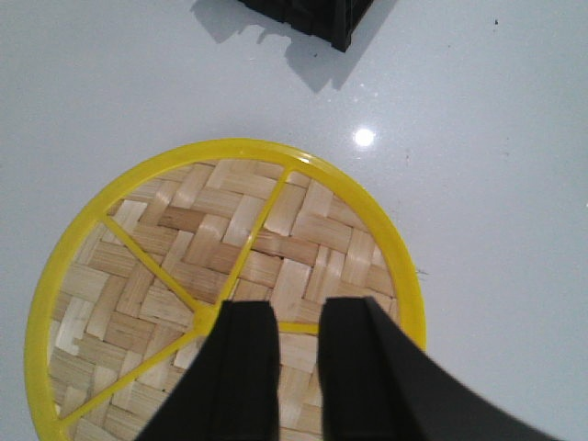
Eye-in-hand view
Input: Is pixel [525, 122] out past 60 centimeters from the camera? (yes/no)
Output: no
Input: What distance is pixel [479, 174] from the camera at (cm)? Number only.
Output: 40.1
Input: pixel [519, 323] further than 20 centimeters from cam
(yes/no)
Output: yes
